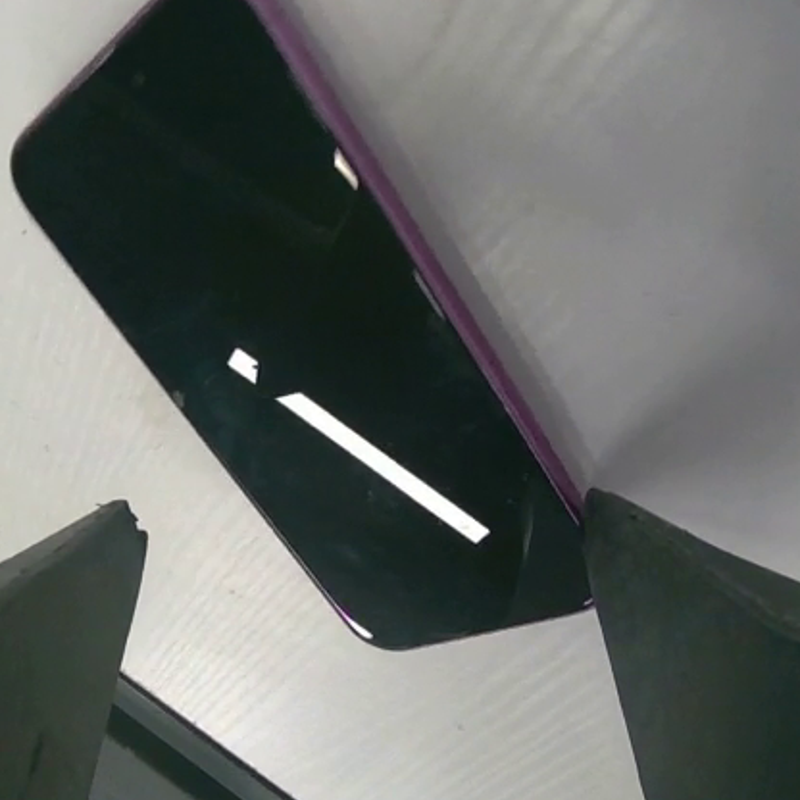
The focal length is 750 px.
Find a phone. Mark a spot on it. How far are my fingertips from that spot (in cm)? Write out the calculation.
Where the fingertips would meet: at (360, 512), depth ≈ 14.9 cm
Phone: at (200, 181), depth ≈ 14.4 cm
Forward = object depth - fingertip depth = 14.4 - 14.9 = -0.5 cm
Right of the fingertips ≈ -3.1 cm
Down from the fingertips ≈ -6.4 cm
Total distance = √(forward² + right² + down²) = √((-0.5)² + (-3.1)² + (-6.4)²) = 7.1 cm
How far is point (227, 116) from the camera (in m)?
0.14
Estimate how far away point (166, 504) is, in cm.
20.4
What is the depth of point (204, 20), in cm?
12.9
